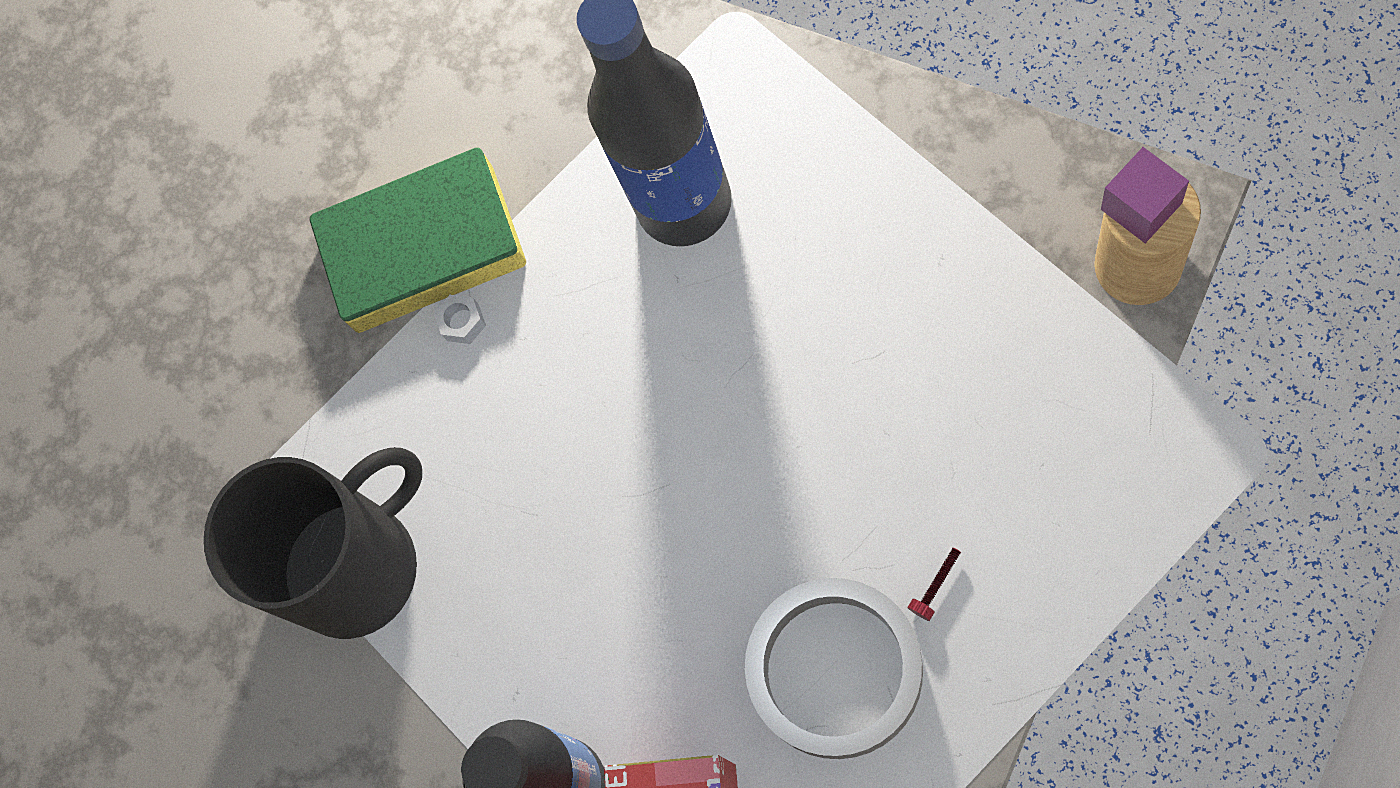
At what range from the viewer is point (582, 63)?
1080 mm

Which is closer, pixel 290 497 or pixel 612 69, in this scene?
pixel 612 69

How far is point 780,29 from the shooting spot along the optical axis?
3.496ft

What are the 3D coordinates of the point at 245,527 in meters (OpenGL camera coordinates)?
(-0.253, -0.074, -0.949)

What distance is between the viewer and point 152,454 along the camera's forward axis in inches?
41.32

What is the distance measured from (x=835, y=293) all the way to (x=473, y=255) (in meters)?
0.22

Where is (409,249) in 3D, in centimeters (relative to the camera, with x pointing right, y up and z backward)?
(-17.6, 8.7, -103.0)

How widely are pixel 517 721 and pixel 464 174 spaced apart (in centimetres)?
35.0

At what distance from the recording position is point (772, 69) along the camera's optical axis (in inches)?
41.66

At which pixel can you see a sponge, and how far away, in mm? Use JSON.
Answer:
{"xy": [417, 240], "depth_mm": 1030}

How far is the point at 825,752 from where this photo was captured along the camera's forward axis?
2.998 ft

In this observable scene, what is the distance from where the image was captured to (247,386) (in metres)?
1.05

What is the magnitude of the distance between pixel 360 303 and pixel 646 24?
25.4cm

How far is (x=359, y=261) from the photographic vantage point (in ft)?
3.39

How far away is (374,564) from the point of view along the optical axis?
934 mm

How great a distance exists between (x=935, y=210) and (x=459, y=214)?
0.29 meters

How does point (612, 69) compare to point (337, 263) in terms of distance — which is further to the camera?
point (337, 263)
